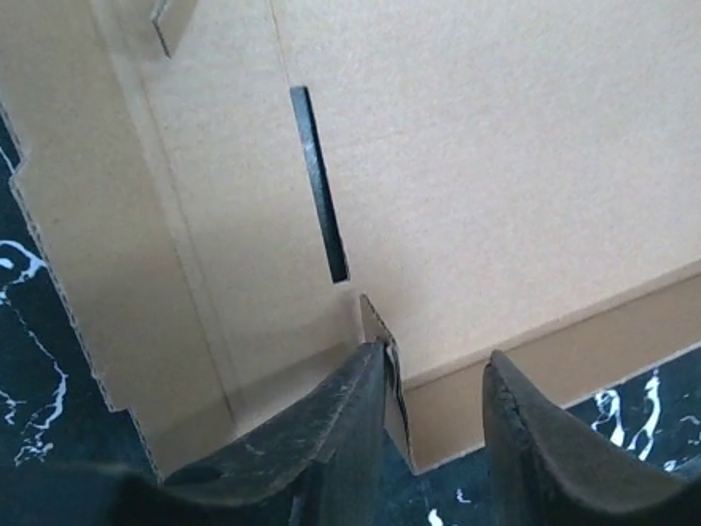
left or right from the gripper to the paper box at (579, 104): right
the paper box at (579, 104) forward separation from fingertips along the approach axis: 7.1 centimetres
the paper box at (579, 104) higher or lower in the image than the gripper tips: higher
